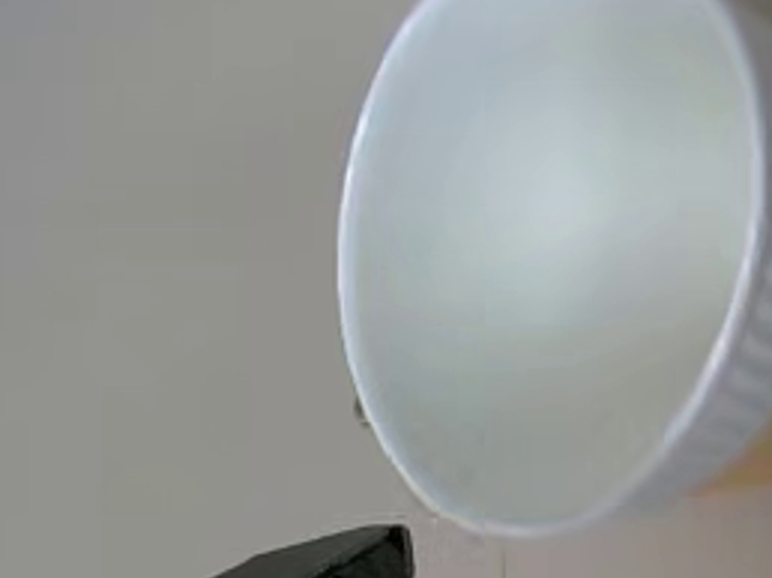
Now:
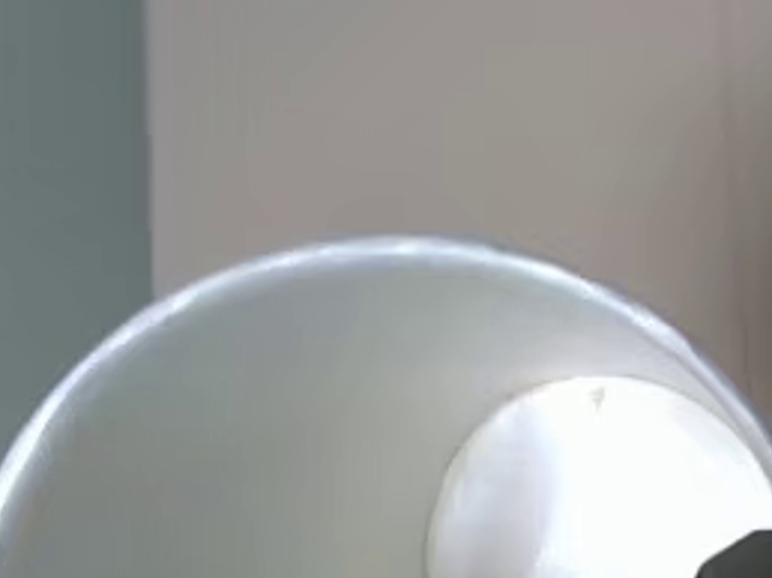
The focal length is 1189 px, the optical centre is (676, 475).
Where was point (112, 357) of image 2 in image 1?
moved
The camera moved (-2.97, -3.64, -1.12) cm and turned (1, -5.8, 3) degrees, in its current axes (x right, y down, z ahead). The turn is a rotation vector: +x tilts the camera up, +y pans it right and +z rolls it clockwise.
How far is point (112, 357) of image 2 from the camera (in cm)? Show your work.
In image 1: it moved, so can't triangulate
Estimated depth ≈ 7.8 cm
